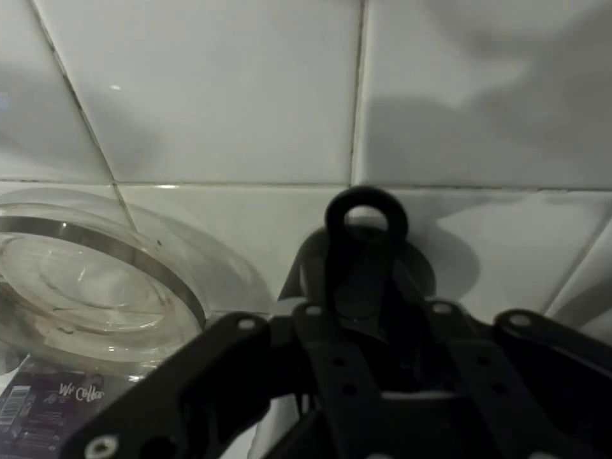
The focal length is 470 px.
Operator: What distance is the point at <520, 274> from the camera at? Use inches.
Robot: 9.5
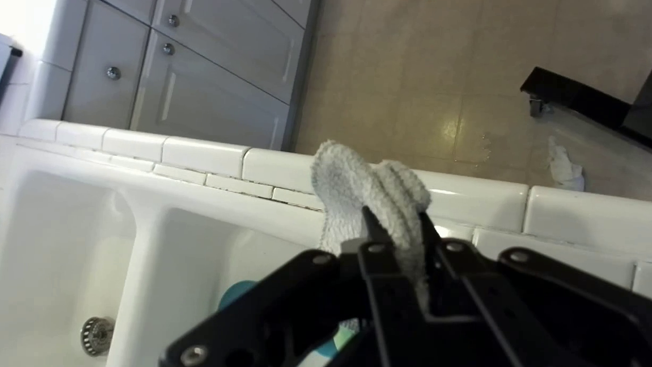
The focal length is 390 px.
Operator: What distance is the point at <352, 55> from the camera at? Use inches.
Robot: 64.8
